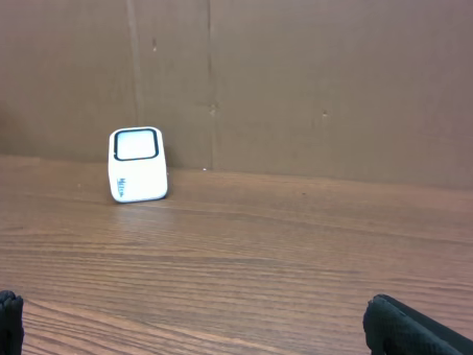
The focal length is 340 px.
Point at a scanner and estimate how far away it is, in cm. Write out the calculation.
Location: (138, 164)
Endpoints: (108, 167), (165, 161)
Size in the image = sqrt((165 - 108)^2 + (167 - 161)^2) = 57 px
Physical size ≈ 8.9 cm
Depth = focal length * physical size / size in the image = 340 * 8.9 / 57 = 53.1 cm
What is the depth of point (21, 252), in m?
0.432
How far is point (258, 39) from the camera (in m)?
0.540
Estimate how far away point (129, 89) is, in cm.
63.4
